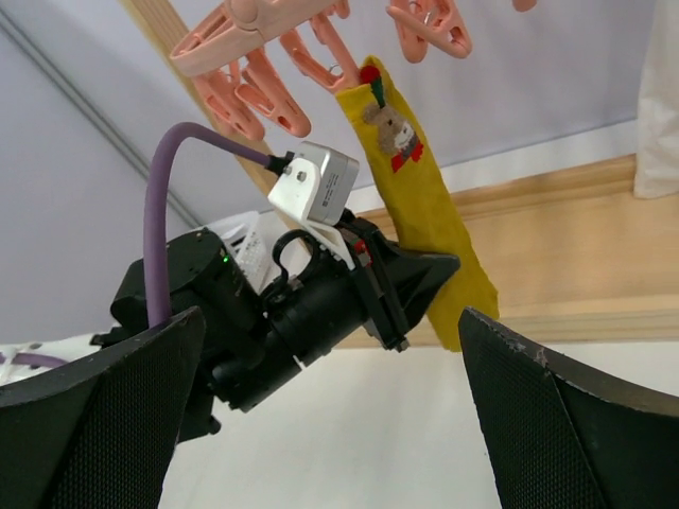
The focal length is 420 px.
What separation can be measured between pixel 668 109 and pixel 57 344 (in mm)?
590

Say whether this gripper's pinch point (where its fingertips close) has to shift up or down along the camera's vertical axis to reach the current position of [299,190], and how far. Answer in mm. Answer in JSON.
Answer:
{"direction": "up", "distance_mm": 60}

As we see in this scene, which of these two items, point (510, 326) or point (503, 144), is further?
point (503, 144)

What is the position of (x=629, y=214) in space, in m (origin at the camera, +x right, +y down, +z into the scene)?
(0.354, -0.053, 0.502)

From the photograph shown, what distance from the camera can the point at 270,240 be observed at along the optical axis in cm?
90.3

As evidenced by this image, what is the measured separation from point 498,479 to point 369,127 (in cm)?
21.4

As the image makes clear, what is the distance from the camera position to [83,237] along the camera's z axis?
91.3 cm

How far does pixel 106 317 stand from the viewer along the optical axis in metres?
0.931

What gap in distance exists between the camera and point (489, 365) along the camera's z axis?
120 millimetres

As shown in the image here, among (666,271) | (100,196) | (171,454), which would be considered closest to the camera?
(171,454)

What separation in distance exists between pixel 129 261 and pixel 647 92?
40.13 inches

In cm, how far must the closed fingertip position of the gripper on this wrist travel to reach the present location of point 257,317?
12.0

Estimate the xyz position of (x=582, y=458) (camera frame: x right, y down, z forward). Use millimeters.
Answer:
(44, 37, 75)

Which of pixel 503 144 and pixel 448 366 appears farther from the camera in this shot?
pixel 503 144

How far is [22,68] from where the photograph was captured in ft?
2.807

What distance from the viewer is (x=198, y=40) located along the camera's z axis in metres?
0.271

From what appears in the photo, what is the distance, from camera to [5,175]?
0.806 m

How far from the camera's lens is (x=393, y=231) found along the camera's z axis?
0.696 meters

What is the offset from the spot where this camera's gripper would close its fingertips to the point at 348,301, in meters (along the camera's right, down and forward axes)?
(0.010, 0.009, 0.133)

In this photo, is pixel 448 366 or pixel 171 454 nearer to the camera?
pixel 171 454

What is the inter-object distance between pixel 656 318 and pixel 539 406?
376mm

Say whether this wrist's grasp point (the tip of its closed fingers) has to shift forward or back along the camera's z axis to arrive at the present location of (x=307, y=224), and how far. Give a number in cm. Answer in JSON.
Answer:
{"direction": "forward", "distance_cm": 10.1}

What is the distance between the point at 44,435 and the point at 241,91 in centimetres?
28.8

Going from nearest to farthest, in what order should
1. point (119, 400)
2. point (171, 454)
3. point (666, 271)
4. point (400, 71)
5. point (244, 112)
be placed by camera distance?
1. point (119, 400)
2. point (171, 454)
3. point (244, 112)
4. point (666, 271)
5. point (400, 71)

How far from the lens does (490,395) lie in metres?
0.119

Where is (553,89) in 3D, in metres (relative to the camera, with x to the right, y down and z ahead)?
(0.337, -0.266, 0.649)

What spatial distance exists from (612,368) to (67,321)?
0.956 meters
